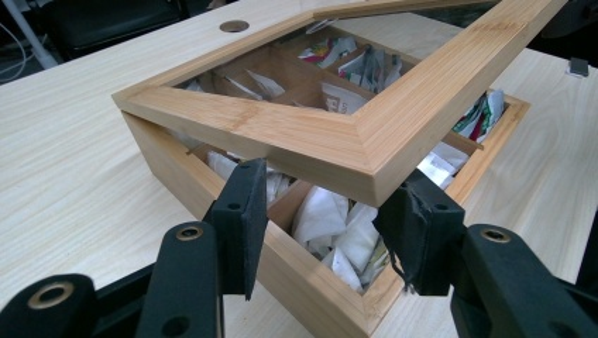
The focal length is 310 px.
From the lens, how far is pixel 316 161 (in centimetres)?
8.7

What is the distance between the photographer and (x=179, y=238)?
6.6cm

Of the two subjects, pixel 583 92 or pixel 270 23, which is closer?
pixel 583 92

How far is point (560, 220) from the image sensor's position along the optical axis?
0.256 metres

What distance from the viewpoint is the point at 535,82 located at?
39.5cm

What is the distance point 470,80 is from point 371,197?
0.060 m

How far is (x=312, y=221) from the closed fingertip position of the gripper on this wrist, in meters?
0.068

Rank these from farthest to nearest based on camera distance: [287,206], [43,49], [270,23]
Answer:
[43,49] > [270,23] > [287,206]

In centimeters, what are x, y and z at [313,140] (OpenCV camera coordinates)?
(0.4, -0.9, 9.3)

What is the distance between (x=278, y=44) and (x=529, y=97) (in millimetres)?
314

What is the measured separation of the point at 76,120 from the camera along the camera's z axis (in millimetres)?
340

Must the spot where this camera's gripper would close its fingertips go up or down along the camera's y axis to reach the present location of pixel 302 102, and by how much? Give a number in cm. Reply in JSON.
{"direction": "up", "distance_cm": 6.4}

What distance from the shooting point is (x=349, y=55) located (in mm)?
287

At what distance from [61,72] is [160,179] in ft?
0.899

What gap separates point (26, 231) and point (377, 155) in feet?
0.978

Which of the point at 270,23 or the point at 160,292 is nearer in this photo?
the point at 160,292

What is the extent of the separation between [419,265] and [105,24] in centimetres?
123.1

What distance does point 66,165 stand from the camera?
0.294 meters

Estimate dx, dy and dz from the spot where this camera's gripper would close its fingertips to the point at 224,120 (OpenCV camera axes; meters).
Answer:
(-0.041, -0.028, 0.017)

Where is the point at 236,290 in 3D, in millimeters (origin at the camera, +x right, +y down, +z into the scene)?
(-16, 31, 77)

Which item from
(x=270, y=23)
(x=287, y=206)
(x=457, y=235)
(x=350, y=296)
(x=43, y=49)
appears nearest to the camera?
(x=457, y=235)

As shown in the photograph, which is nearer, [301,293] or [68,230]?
[301,293]

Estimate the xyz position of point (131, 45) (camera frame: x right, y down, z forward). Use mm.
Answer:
(-255, -188, 463)

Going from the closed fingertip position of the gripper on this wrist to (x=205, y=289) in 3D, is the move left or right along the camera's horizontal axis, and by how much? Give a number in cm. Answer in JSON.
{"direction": "left", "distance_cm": 2.6}

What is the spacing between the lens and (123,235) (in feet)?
0.801

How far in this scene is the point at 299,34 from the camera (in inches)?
12.68

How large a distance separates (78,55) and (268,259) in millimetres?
1106
